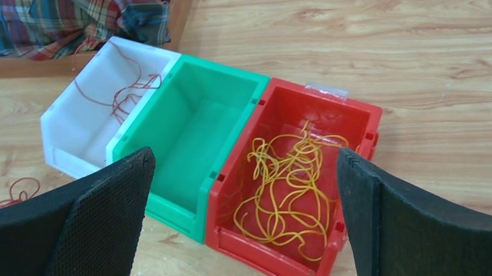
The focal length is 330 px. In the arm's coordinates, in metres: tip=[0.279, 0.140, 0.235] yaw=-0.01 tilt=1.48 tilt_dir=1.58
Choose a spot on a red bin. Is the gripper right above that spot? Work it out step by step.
Red bin: at (292, 104)
Where the gripper would land: (292, 256)
Gap right in the picture: about 0.013 m
Gap up in the picture: about 0.149 m
Picture right, in the arm's axes = (cos(yaw), sin(yaw)) = (cos(-0.01), sin(-0.01)) = (1.000, -0.010)
Picture up, in the arm's axes = (-sin(yaw), cos(yaw)) = (0.010, 1.000)
Move = gap right * picture right + gap up * picture up = 0.013 * (1.000, -0.010) + 0.149 * (0.010, 1.000) = (0.014, 0.149) m
New position = tip + move = (0.279, 0.140) + (0.014, 0.149) = (0.293, 0.289) m
Length of the move = sqrt(0.014^2 + 0.149^2) = 0.150 m
Lined up (within 0.02 m)? 0.150 >= 0.02, so no
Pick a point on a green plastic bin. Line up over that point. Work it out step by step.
Green plastic bin: at (190, 121)
Where the gripper would land: (292, 256)
Gap right in the picture: about -0.126 m
Gap up in the picture: about 0.174 m
Picture right, in the arm's axes = (cos(yaw), sin(yaw)) = (cos(-0.01), sin(-0.01)) = (1.000, -0.010)
Picture up, in the arm's axes = (-sin(yaw), cos(yaw)) = (0.010, 1.000)
Move = gap right * picture right + gap up * picture up = -0.126 * (1.000, -0.010) + 0.174 * (0.010, 1.000) = (-0.124, 0.175) m
New position = tip + move = (0.279, 0.140) + (-0.124, 0.175) = (0.155, 0.315) m
Length of the move = sqrt((-0.124)^2 + 0.175^2) = 0.214 m
Lined up already (within 0.02 m)? 0.214 >= 0.02, so no
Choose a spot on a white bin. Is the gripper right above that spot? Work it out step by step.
White bin: at (79, 126)
Where the gripper would land: (292, 256)
Gap right in the picture: about -0.269 m
Gap up in the picture: about 0.163 m
Picture right, in the arm's axes = (cos(yaw), sin(yaw)) = (cos(-0.01), sin(-0.01)) = (1.000, -0.010)
Picture up, in the arm's axes = (-sin(yaw), cos(yaw)) = (0.010, 1.000)
Move = gap right * picture right + gap up * picture up = -0.269 * (1.000, -0.010) + 0.163 * (0.010, 1.000) = (-0.267, 0.166) m
New position = tip + move = (0.279, 0.140) + (-0.267, 0.166) = (0.012, 0.306) m
Length of the move = sqrt((-0.267)^2 + 0.166^2) = 0.314 m
Lined up (within 0.02 m)? 0.314 >= 0.02, so no
